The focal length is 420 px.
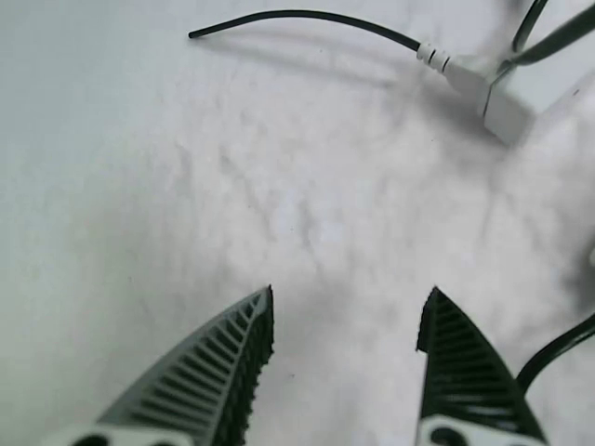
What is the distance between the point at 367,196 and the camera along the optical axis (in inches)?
6.44

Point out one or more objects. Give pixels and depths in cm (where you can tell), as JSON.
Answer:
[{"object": "thin black wire", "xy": [307, 14]}, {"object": "white block", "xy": [530, 93], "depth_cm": 13.3}]

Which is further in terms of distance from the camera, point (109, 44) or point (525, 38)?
point (109, 44)

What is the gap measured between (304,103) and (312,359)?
102 millimetres

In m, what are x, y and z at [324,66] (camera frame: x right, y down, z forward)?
(0.015, -0.064, 0.180)

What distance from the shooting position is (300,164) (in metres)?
0.173

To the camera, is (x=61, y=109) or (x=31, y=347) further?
(x=61, y=109)

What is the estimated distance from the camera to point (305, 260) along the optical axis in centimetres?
16.3

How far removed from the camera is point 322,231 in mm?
164

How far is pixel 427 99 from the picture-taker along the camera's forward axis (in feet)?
0.546

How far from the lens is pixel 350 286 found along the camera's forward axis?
0.517 feet

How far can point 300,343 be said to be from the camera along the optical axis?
0.157 m

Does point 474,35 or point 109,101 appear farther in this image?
point 109,101

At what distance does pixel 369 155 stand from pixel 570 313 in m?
0.087

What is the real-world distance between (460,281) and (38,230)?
0.181 metres

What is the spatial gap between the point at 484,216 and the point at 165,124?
0.138 m

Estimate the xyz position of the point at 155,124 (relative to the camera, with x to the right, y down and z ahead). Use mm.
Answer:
(-60, -43, 193)

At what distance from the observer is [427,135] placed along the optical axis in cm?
16.4
